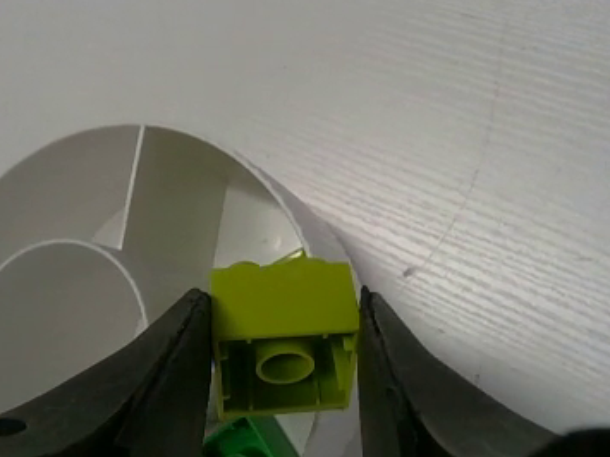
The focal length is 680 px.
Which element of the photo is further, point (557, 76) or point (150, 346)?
point (557, 76)

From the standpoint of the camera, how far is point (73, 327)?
20.9 centimetres

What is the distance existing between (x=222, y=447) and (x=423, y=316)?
0.332 feet

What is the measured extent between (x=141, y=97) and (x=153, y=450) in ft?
0.882

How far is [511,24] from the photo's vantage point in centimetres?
28.6

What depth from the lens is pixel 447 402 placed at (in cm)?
8.6

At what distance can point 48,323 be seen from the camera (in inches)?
8.17

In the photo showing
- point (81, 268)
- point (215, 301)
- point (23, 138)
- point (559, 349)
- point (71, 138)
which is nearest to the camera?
point (215, 301)

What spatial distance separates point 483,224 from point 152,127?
138 mm

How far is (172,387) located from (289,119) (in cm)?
21.9

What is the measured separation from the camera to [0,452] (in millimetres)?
61

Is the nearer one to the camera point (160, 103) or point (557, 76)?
point (557, 76)

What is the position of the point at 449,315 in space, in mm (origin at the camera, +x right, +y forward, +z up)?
(59, 273, -35)

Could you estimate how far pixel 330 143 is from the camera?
30.1 cm

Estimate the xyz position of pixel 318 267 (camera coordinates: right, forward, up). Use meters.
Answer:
(0.003, 0.150, -0.009)

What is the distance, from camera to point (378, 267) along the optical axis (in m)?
0.285

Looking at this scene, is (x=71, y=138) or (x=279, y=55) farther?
(x=279, y=55)

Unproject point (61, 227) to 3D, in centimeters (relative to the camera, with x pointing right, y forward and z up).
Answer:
(-9.2, 25.4, 0.0)

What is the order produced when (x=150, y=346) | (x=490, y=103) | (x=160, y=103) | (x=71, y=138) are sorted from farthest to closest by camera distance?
(x=160, y=103) > (x=490, y=103) > (x=71, y=138) > (x=150, y=346)

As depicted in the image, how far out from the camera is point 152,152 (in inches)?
8.72

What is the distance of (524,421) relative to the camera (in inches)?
3.14

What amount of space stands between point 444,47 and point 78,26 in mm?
193

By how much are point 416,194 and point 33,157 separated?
0.151 metres
